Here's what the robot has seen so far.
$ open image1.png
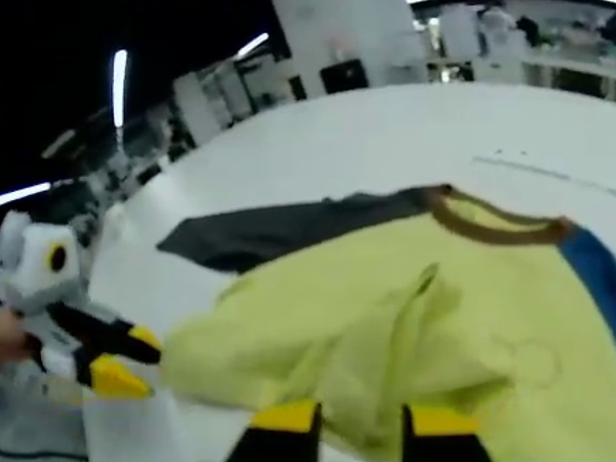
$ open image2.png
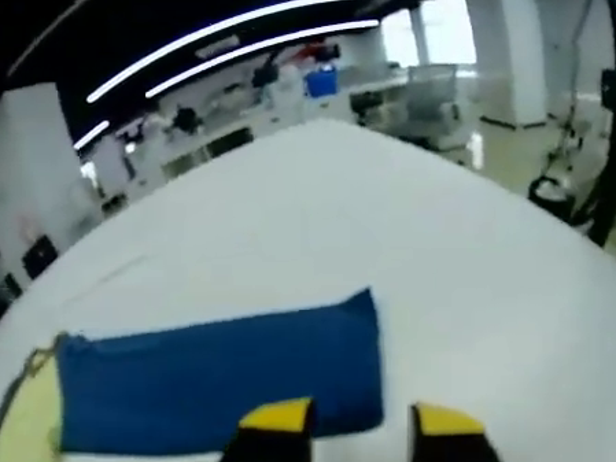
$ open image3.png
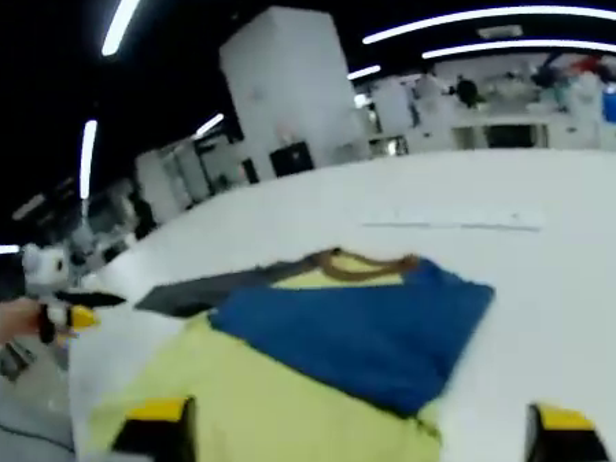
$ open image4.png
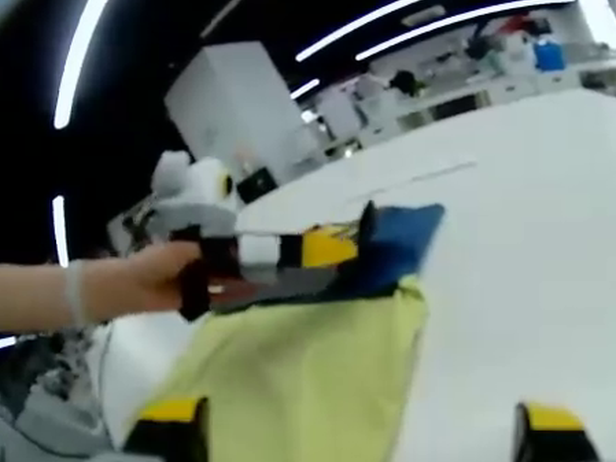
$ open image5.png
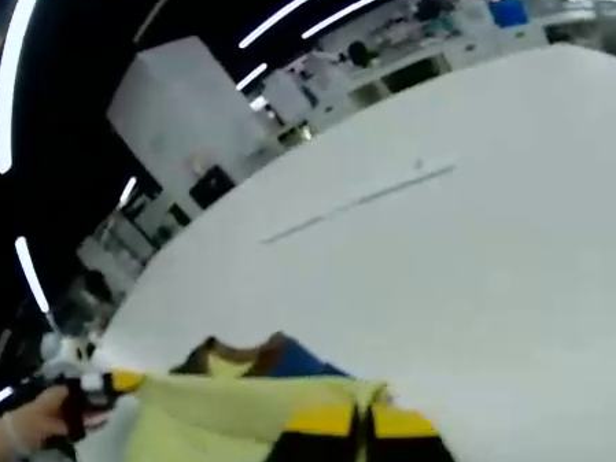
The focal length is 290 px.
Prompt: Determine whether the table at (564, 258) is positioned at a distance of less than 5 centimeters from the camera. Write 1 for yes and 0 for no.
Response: 0

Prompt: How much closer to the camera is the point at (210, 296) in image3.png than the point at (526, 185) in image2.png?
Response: 128.3 centimeters

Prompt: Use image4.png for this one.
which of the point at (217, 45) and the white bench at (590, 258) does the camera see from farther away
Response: the point at (217, 45)

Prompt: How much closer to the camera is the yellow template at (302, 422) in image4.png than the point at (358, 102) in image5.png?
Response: 199.8 centimeters

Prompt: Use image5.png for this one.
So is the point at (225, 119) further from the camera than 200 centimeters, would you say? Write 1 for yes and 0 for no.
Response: 1

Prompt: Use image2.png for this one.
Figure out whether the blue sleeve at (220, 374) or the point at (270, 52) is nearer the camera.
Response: the blue sleeve at (220, 374)

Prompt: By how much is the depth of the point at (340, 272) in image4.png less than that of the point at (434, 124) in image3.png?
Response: 178.5 centimeters

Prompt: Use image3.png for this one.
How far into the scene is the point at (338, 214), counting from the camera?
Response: approx. 60.7 centimeters

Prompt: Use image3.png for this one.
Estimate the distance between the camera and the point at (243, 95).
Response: approx. 304.5 centimeters

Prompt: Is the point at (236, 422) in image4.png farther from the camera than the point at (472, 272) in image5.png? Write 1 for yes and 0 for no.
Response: 1

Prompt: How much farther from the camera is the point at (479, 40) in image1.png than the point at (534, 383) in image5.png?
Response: 148.0 centimeters

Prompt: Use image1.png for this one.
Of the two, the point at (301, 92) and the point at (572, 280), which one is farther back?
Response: the point at (301, 92)

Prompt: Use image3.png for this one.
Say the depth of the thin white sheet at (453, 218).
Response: approx. 40.3 centimeters

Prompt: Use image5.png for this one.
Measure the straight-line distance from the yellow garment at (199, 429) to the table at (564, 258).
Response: approx. 30.9 centimeters

